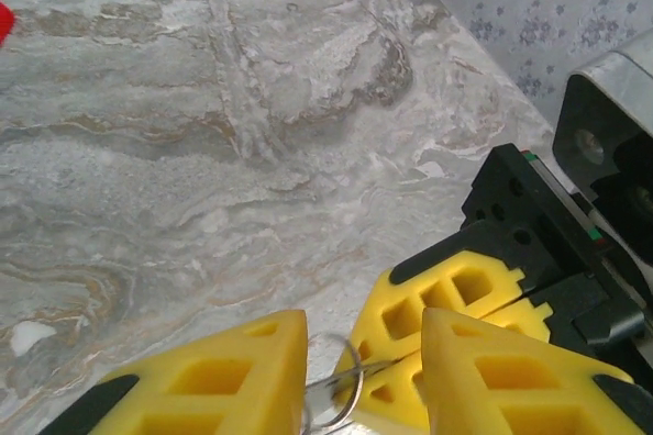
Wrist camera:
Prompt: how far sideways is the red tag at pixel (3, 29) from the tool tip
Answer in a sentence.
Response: The lateral offset of the red tag at pixel (3, 29) from the gripper fingertips is 27.0 centimetres to the left.

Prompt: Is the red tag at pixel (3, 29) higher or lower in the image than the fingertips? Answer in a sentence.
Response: The red tag at pixel (3, 29) is higher in the image.

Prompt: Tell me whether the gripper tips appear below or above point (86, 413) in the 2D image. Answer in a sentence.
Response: The gripper tips appear above point (86, 413) in the 2D image.

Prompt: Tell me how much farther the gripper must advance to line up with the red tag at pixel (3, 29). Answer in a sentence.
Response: To be level with the red tag at pixel (3, 29), the gripper must still advance 26.3 centimetres.

